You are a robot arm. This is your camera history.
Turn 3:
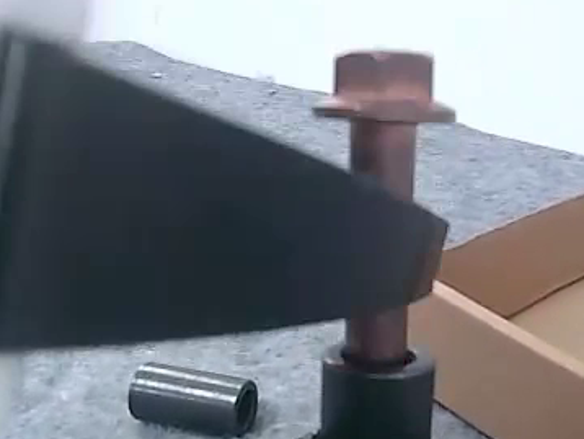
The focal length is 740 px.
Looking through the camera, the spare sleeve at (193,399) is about 21 centimetres away.
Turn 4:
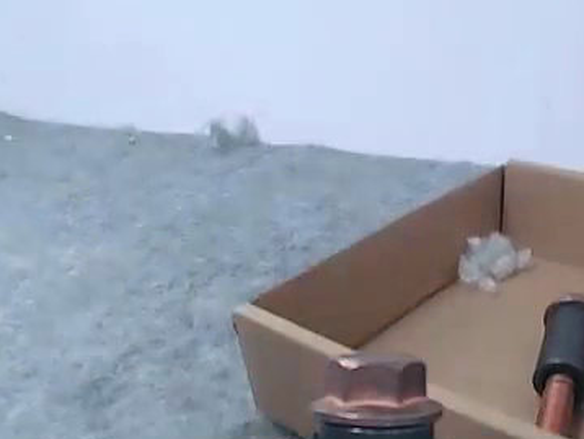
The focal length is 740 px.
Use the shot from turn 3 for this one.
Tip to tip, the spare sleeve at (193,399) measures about 4 centimetres.
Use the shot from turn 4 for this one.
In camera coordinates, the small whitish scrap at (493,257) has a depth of 29 centimetres.
